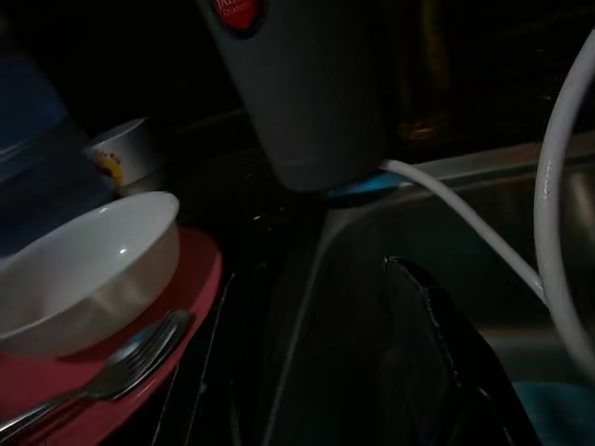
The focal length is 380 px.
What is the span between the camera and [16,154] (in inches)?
15.00

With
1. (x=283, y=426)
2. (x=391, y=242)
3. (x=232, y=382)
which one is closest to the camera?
(x=232, y=382)

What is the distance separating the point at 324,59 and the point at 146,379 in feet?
0.75

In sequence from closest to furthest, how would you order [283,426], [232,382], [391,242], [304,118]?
[232,382] < [283,426] < [304,118] < [391,242]

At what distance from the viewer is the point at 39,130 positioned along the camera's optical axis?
0.41 m

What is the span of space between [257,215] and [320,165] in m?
0.07

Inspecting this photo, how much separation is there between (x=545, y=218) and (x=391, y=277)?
0.373ft

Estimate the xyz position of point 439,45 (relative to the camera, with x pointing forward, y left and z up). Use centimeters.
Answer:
(29.4, -11.1, 13.1)

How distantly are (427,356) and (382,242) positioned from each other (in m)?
0.25

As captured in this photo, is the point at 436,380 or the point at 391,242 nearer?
the point at 436,380

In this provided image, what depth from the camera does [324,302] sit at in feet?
0.90

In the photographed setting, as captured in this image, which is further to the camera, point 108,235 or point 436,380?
point 108,235

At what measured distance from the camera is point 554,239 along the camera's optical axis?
17.0cm

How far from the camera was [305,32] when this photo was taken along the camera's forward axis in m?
0.25

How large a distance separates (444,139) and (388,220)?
8.4 centimetres

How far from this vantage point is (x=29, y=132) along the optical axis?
40.0cm

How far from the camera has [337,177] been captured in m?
0.31

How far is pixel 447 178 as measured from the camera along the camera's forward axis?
31.2 cm

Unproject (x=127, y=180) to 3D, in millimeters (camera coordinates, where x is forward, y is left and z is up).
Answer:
(451, 203, 38)

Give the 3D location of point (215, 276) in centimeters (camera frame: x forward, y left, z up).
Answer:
(23.7, 5.2, -4.0)

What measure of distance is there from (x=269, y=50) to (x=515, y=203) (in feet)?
0.73

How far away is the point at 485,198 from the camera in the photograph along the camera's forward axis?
0.30 meters
